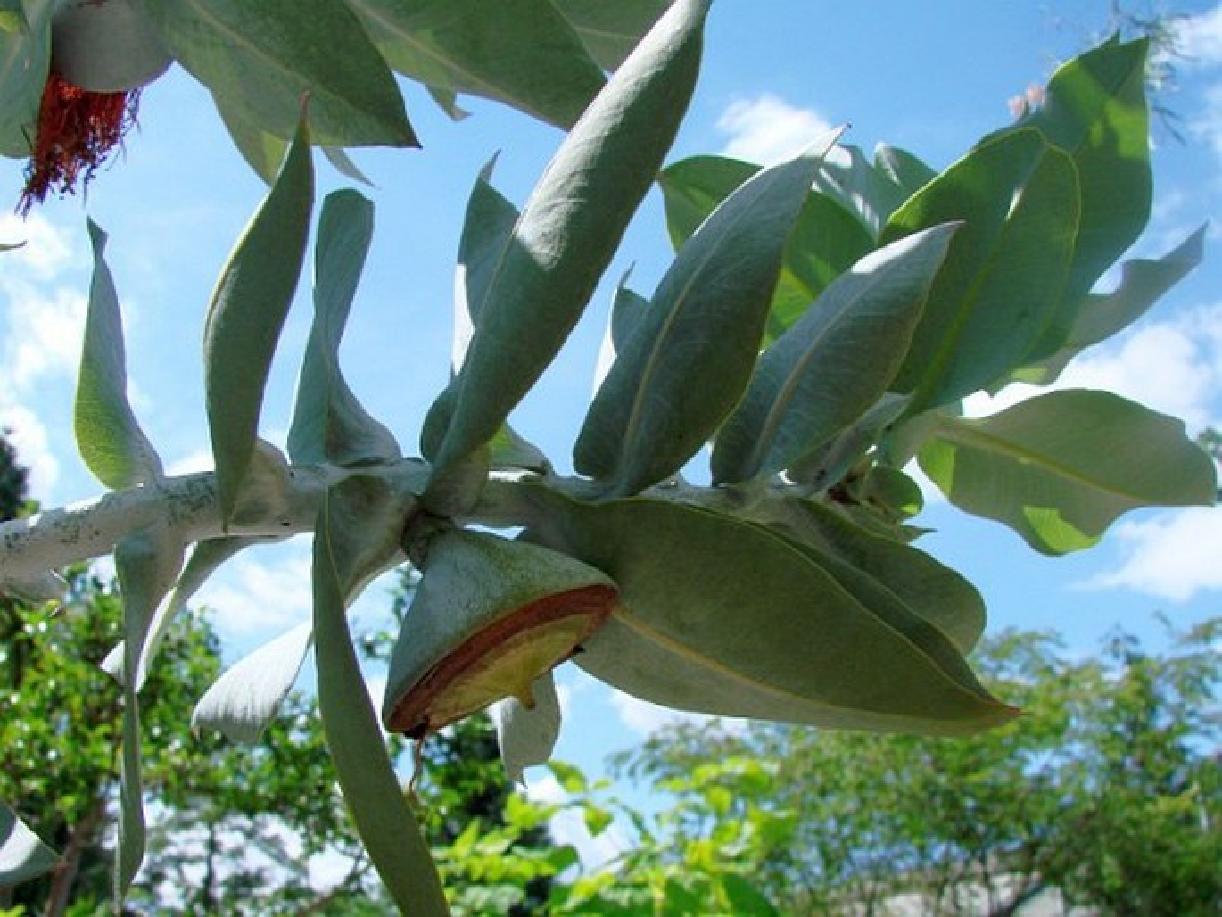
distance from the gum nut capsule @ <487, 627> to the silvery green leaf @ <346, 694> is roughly four centimetres
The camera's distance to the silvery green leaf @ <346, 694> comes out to fifty-three centimetres.
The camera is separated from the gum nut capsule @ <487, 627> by fifty-four centimetres.
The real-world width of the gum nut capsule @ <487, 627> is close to six centimetres.
